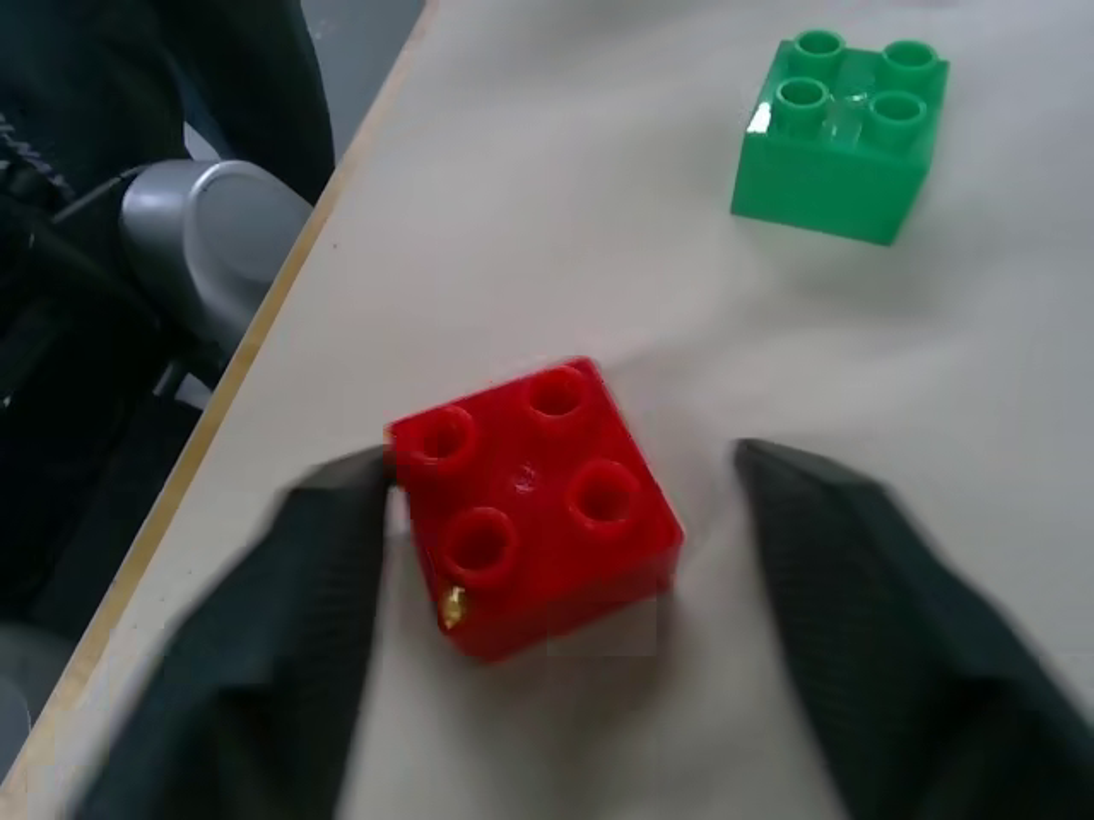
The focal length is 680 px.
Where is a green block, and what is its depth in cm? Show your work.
Location: (838, 149)
Opposite edges: (752, 113), (932, 149)
Apparent size = sqrt((932 - 752)**2 + (149 - 113)**2) = 184 px
Physical size ~ 3.2 cm
Distance = focal length * physical size / apparent size = 680 * 3.2 / 184 = 11.8 cm
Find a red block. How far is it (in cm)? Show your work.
Location: (544, 521)
Opposite edges: (494, 388), (577, 623)
Apparent size = sqrt((577 - 494)**2 + (623 - 388)**2) = 249 px
Physical size ~ 3.4 cm
Distance = focal length * physical size / apparent size = 680 * 3.4 / 249 = 9.3 cm
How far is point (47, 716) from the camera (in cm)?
9.3
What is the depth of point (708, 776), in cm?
8.5
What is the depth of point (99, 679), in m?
0.10
